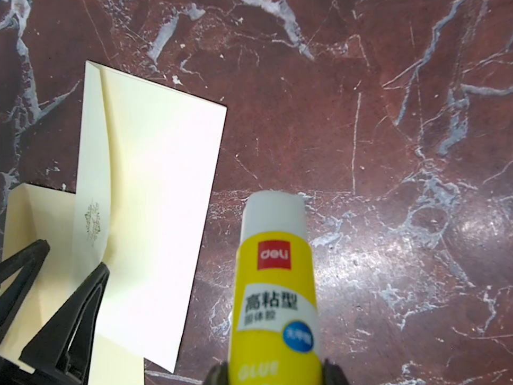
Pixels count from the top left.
length of the envelope located at [151, 129] (mm)	220
